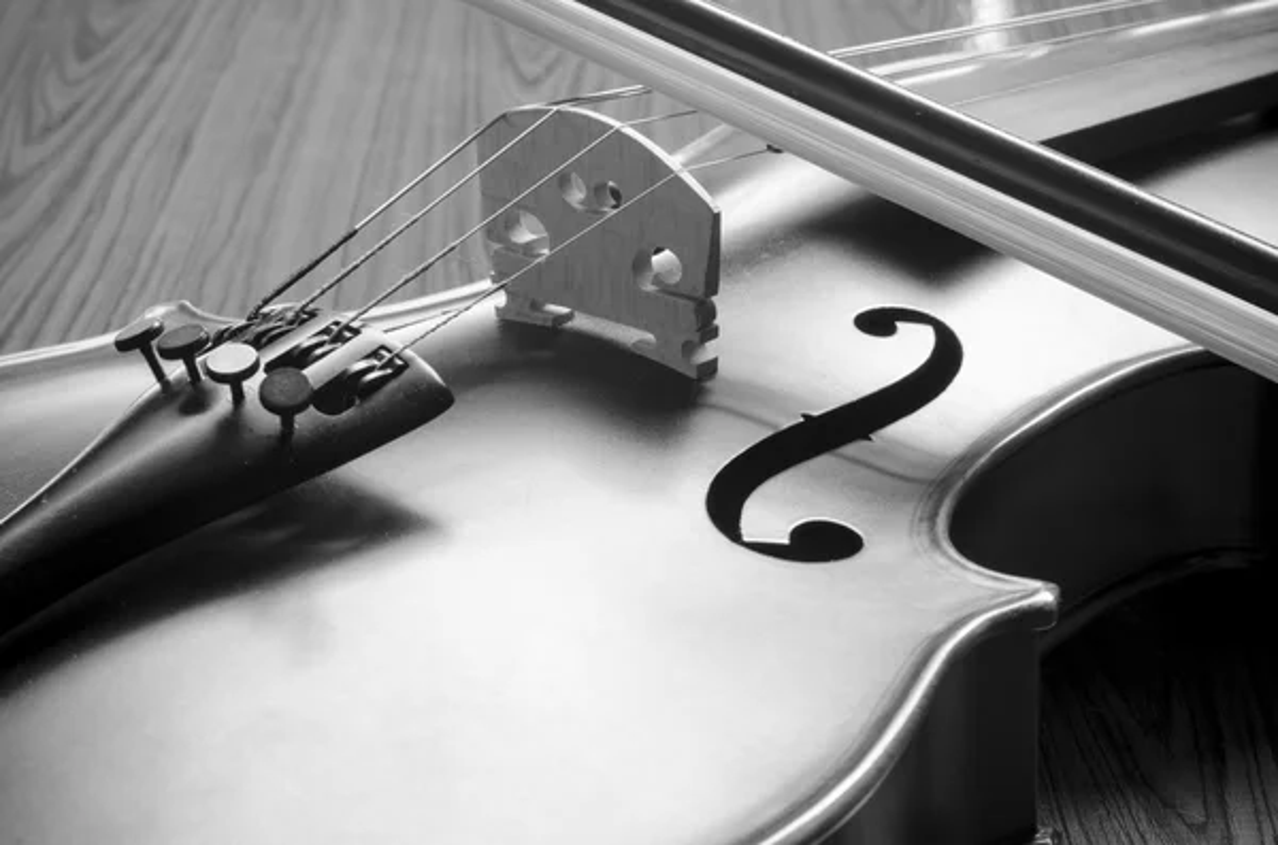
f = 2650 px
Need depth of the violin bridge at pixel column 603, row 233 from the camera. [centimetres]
39 cm
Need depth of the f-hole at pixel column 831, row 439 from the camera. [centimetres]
38 cm
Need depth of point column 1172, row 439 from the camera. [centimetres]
41 cm
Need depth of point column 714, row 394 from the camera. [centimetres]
39 cm
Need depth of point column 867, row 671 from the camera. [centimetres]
33 cm
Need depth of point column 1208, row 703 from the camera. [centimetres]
40 cm
